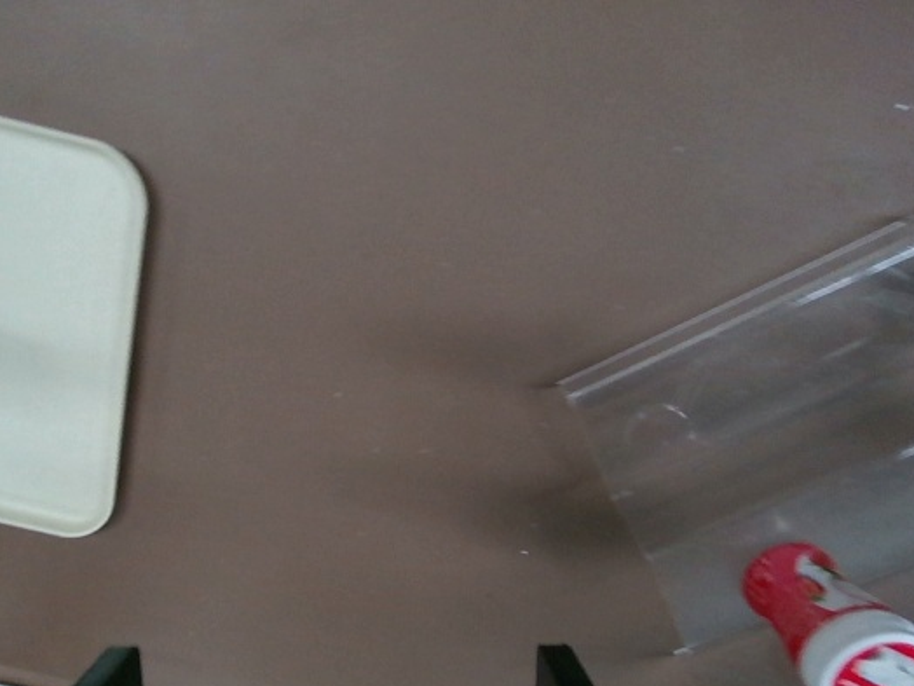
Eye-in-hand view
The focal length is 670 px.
The red-lidded bottle closer than 10 cm to the fingertips? (Y/N)
N
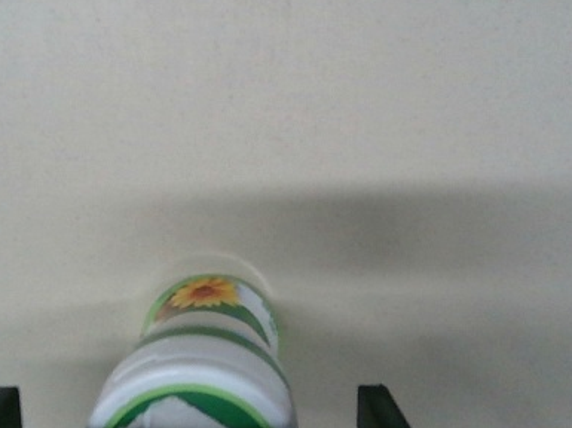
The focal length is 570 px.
The green gum closer than 1 cm to the fingertips? (Y/N)
N
